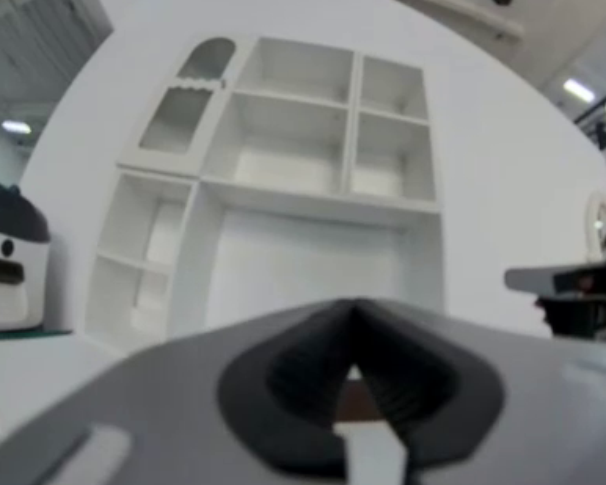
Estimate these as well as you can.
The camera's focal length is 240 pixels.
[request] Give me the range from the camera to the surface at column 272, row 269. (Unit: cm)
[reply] approximately 81.8 centimeters
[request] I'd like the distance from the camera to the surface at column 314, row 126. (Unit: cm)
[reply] approximately 76.9 centimeters
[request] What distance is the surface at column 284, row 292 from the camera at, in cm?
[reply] approximately 80.6 centimeters
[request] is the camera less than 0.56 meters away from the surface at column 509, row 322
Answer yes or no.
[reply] no
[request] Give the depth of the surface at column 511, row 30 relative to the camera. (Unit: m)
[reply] approximately 2.443 meters
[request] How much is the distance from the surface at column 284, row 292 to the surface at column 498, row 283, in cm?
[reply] approximately 84.4 centimeters
